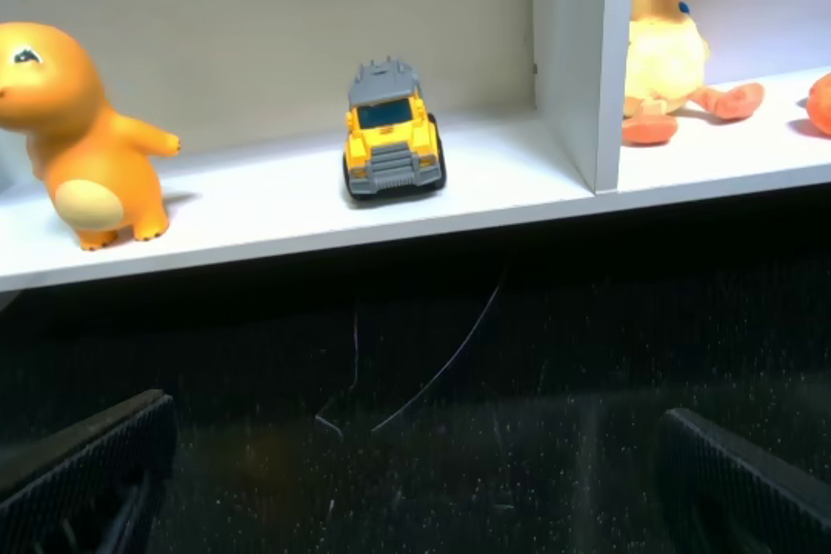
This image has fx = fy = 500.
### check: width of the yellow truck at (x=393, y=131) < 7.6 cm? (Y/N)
Y

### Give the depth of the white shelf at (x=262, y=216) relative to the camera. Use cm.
33.7 cm

